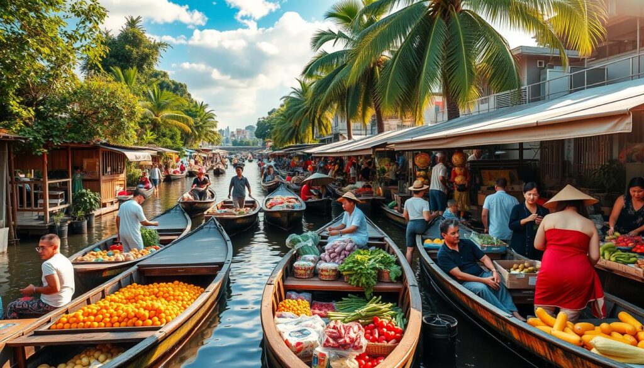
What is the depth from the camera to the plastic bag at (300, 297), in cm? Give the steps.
Opposite edges: (286, 293), (311, 298)
Actual size across the view ≈ 36.5 cm
Apparent size = sqrt((311 - 286)^2 + (298 - 293)^2) = 25 px
Focal length ≈ 400 px
Depth = focal length * actual size / apparent size = 400 * 36.5 / 25 = 584.0 cm
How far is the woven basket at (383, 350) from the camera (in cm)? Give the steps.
Opposite edges: (365, 349), (393, 350)
Actual size across the view ≈ 27.2 cm
Apparent size = sqrt((393 - 365)^2 + (350 - 349)^2) = 28 px
Depth = focal length * actual size / apparent size = 400 * 27.2 / 28 = 388.6 cm
